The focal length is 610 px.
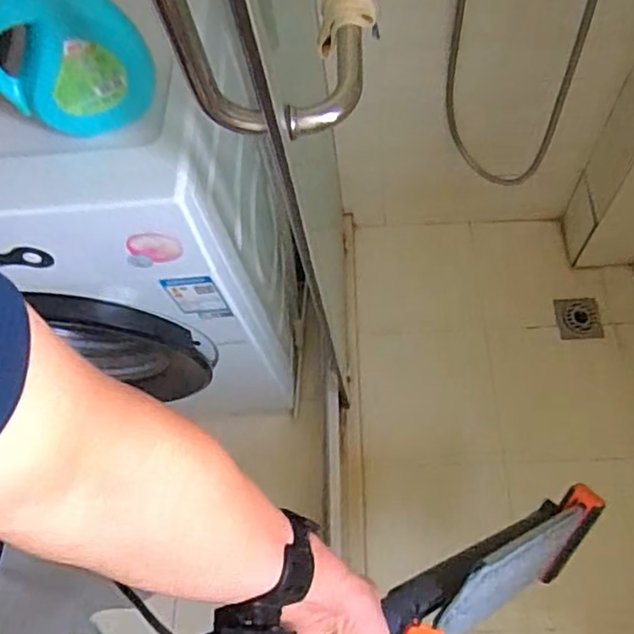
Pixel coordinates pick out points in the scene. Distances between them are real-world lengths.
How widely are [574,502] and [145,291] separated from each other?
68.9cm

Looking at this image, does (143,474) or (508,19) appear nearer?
(143,474)

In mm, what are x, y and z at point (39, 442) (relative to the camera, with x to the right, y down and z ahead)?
(-112, 50, 261)

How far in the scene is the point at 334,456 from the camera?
1311 mm

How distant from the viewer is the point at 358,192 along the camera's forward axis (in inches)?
57.42

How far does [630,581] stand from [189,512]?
1.17 m

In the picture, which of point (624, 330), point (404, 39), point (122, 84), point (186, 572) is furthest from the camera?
point (624, 330)

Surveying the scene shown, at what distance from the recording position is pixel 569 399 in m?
1.36

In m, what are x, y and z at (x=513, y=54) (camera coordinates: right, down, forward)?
(0.342, -0.455, 0.999)

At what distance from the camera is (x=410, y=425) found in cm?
137.2

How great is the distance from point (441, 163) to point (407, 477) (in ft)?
2.24

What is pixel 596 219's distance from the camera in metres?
1.31

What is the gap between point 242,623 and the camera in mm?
428

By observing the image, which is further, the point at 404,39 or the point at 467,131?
the point at 467,131

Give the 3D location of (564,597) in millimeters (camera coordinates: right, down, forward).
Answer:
(492, 549, 1243)

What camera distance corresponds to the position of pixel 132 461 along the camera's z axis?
1.021ft

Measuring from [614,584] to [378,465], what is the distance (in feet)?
1.66

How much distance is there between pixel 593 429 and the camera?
51.99 inches

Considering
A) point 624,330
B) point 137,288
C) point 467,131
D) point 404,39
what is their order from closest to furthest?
1. point 137,288
2. point 404,39
3. point 467,131
4. point 624,330

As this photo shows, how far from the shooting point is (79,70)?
0.61m

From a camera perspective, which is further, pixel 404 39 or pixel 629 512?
pixel 629 512

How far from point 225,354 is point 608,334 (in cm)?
88.5

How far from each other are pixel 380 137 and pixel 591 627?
3.447 ft
